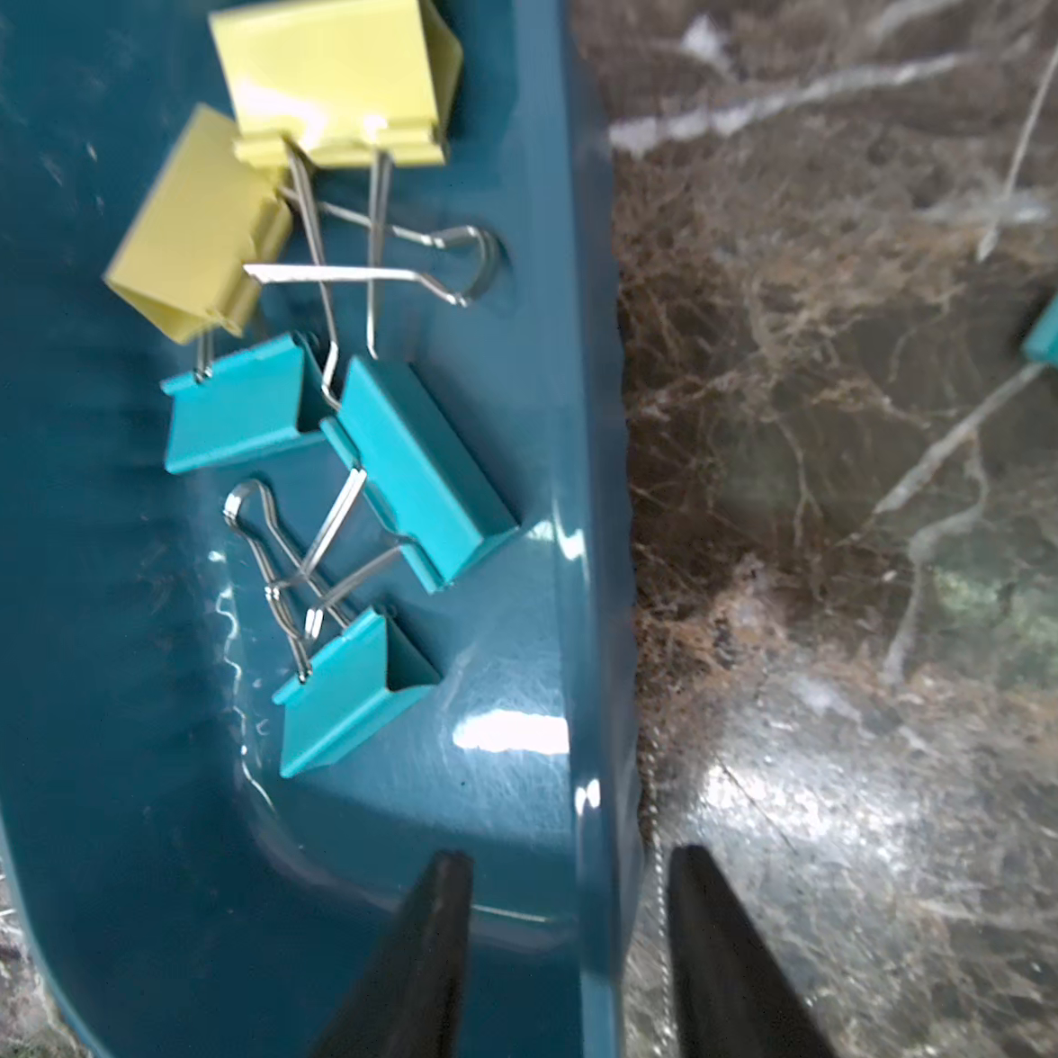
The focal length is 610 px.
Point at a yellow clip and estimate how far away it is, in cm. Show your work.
Location: (214, 219)
Endpoints: (159, 329), (248, 165)
Size in the image = sqrt((248 - 159)**2 + (329 - 165)**2) = 187 px
Physical size ~ 4.4 cm
Distance from the camera = focal length * physical size / size in the image = 610 * 4.4 / 187 = 14.4 cm
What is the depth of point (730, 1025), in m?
0.062
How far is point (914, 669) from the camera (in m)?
0.129
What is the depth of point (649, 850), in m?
0.161
